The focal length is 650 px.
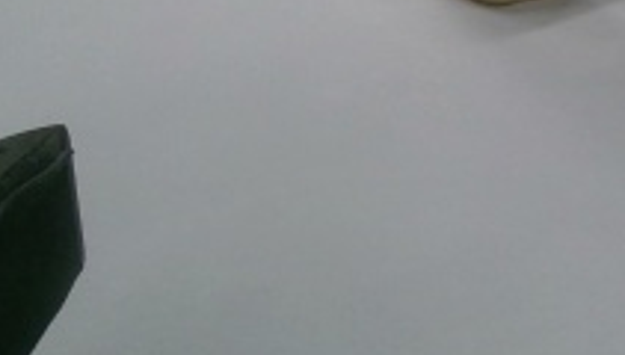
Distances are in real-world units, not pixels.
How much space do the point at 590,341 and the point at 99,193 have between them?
17.3 cm

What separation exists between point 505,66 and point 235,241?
172 millimetres

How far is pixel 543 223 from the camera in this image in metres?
0.234

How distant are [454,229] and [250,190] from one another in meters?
0.076

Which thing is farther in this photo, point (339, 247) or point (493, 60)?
point (493, 60)

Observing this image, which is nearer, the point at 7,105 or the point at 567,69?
the point at 7,105

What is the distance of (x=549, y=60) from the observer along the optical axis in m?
0.321

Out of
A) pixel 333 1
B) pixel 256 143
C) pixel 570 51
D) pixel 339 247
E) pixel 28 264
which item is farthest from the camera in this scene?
pixel 333 1

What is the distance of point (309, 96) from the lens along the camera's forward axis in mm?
293

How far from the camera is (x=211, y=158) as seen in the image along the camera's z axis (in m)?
0.257

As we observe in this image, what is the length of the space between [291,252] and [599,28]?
238 millimetres

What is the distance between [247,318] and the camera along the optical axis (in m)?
0.201

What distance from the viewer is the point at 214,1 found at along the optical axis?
36.3cm

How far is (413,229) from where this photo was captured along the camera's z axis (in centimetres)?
23.1

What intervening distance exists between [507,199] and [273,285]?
9.6 centimetres

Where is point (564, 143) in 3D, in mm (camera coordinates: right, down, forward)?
(106, -15, 271)

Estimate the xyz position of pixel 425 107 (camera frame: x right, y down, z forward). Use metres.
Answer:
(0.050, -0.032, 0.287)

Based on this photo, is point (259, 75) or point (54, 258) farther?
point (259, 75)

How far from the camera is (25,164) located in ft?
0.263

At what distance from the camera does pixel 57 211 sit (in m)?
0.087

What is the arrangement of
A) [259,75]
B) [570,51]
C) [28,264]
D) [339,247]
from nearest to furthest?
[28,264], [339,247], [259,75], [570,51]

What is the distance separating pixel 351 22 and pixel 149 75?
114 millimetres

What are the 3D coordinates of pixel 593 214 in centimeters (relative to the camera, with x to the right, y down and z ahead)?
(10.4, 1.3, 23.9)
